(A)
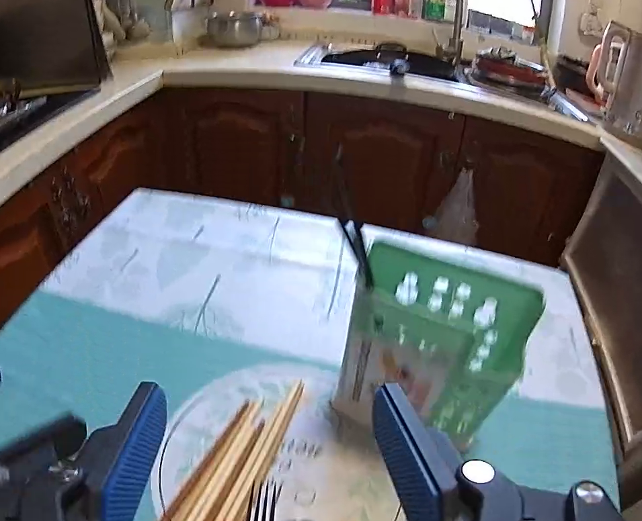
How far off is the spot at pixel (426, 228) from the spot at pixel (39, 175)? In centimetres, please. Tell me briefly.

Somewhere around 87.6 cm.

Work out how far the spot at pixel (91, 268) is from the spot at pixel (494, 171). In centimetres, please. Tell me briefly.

roughly 88.0 cm

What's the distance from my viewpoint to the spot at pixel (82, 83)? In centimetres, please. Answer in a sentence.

It's about 80.3 cm away.

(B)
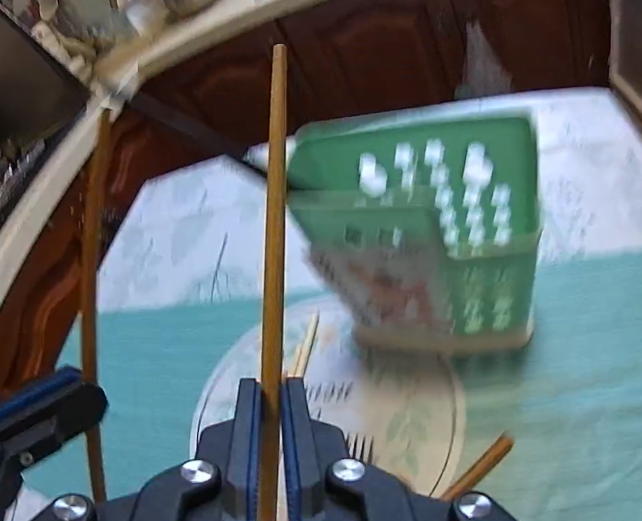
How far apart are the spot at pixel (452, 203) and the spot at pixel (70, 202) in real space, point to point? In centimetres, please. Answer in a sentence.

The distance is about 65.1 cm.

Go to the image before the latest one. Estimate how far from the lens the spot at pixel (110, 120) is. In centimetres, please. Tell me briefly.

Around 72.6 cm.

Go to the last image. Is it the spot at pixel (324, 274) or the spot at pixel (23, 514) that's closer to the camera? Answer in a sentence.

I'd say the spot at pixel (324, 274).

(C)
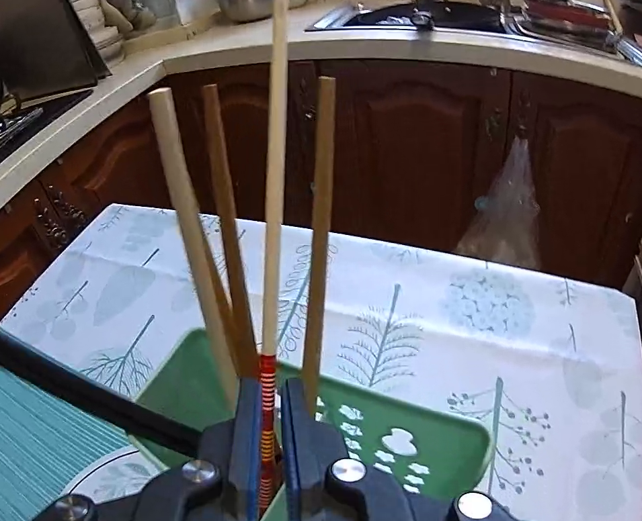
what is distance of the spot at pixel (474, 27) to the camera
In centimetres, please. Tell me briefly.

71.6 cm or so.

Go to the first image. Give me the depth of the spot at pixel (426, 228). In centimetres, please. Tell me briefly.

103.7 cm from the camera.

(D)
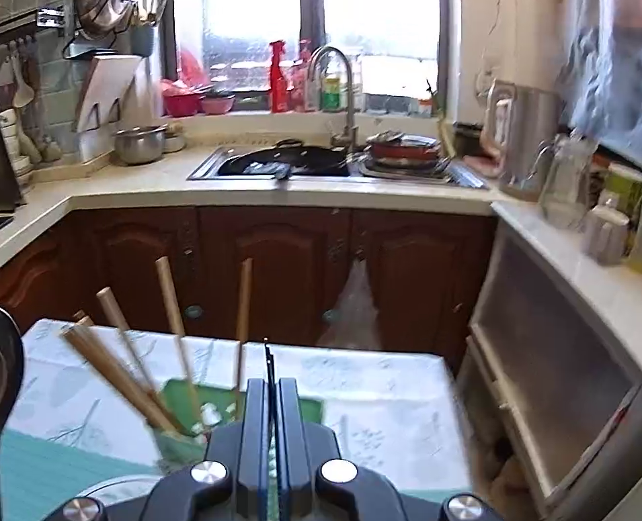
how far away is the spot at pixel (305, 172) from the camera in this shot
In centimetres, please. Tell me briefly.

Around 109.0 cm.

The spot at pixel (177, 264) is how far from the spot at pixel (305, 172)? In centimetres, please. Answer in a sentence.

The distance is about 42.2 cm.

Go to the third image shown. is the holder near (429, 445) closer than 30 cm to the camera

Yes

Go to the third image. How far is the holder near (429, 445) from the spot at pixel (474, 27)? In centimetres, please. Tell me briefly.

About 84.8 cm.

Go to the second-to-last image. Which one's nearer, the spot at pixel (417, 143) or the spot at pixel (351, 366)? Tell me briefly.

Closer: the spot at pixel (351, 366)

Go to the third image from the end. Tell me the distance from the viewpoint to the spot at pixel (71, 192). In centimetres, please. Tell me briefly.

63.0 cm, roughly.

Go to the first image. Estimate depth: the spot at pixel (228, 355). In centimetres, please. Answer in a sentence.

Its depth is about 37.0 cm.

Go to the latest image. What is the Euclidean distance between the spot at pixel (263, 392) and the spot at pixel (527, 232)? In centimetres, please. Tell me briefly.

About 81.0 cm, straight-line.

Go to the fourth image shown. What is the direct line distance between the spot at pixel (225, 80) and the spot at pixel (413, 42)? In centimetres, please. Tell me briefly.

Somewhere around 90.4 cm.

